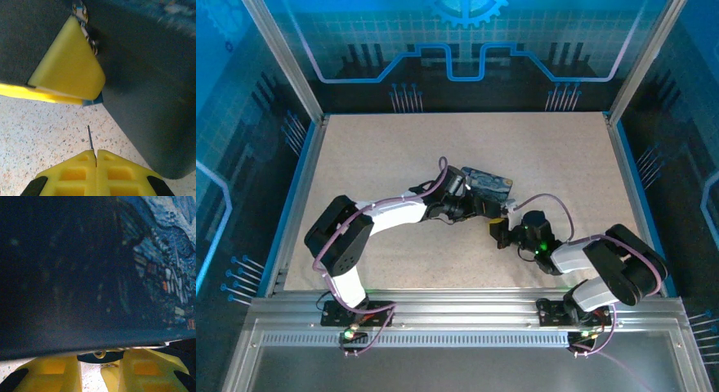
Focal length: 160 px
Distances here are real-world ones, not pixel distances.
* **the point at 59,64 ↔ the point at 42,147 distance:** 14.0 cm
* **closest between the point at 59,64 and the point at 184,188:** the point at 59,64
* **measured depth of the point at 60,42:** 6.7 cm
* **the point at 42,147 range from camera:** 18.0 cm
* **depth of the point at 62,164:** 7.3 cm
